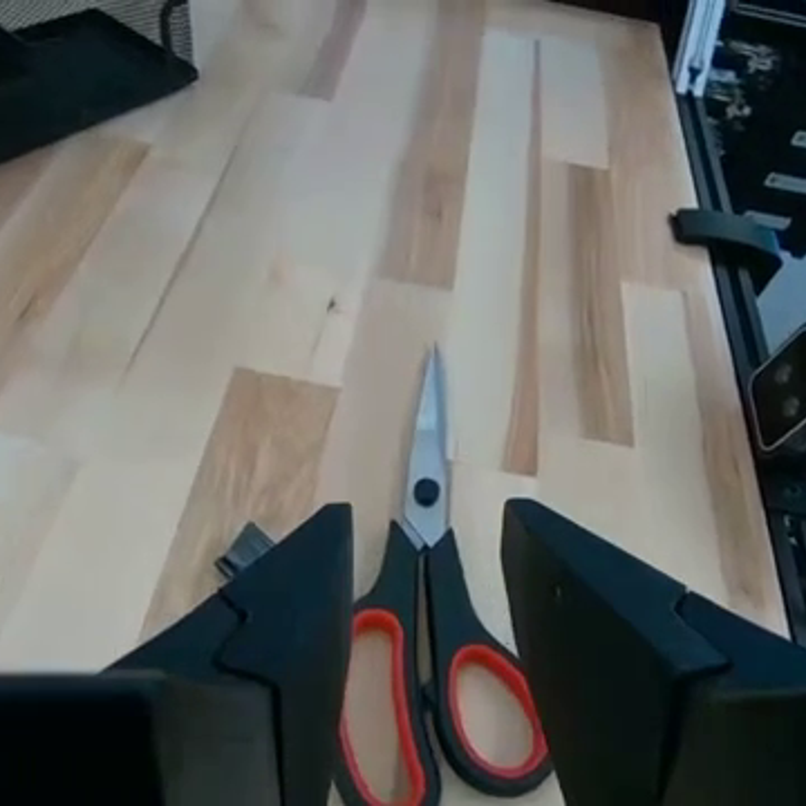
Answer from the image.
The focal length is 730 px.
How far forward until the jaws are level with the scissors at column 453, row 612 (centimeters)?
~12.0 centimeters

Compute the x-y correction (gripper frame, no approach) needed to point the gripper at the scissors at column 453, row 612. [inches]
right 0.8 inches, then down 3.9 inches

